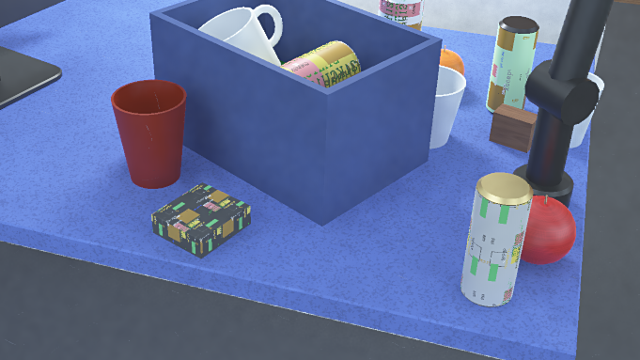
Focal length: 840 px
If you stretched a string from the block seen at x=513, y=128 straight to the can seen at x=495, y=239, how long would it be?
about 13.1 inches
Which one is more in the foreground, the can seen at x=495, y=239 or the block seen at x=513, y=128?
the can
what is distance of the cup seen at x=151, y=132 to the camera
about 37.9 inches
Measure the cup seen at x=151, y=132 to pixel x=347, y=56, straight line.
about 10.0 inches
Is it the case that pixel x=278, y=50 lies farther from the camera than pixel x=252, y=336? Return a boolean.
false
